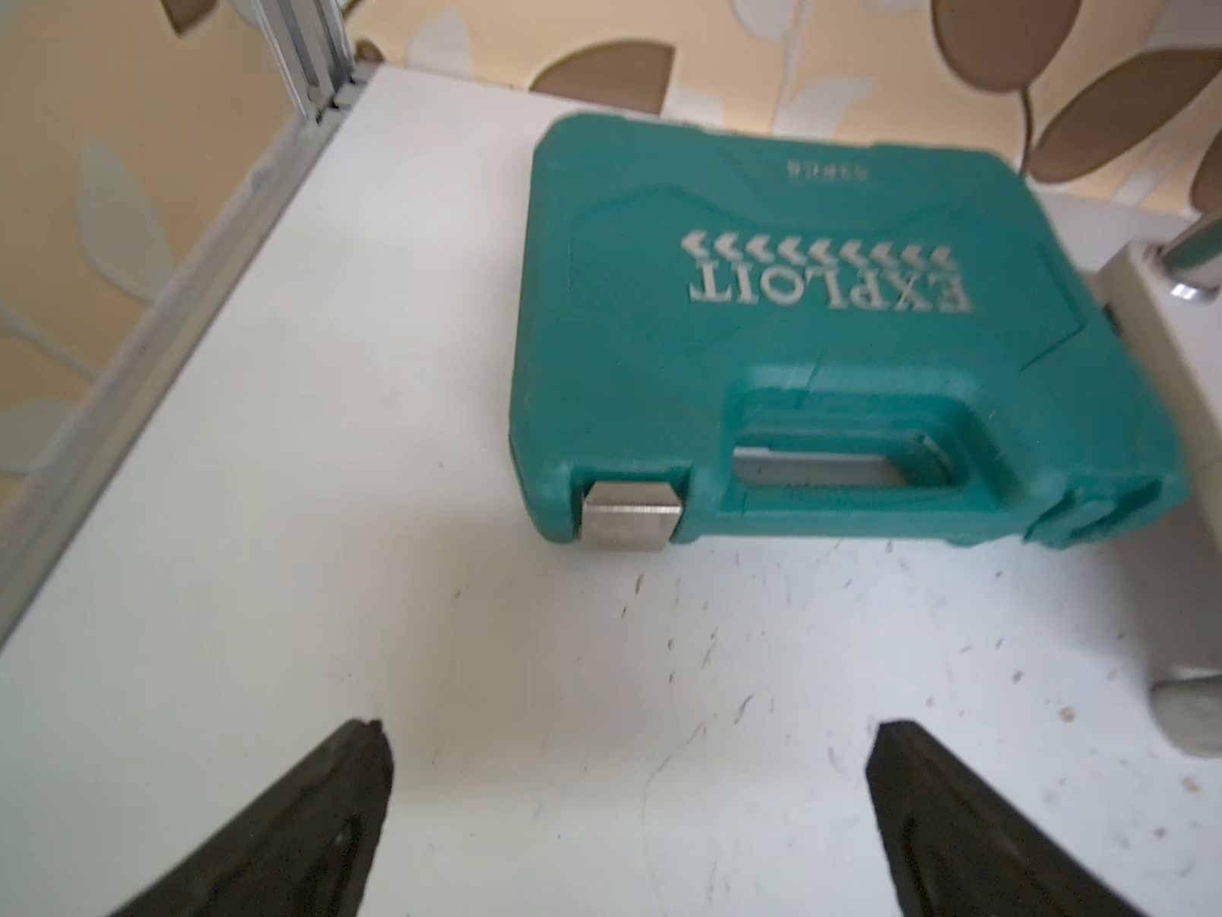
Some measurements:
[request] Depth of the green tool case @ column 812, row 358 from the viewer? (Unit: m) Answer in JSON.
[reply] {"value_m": 0.185}
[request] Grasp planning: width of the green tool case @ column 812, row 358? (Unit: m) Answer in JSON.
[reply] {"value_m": 0.236}
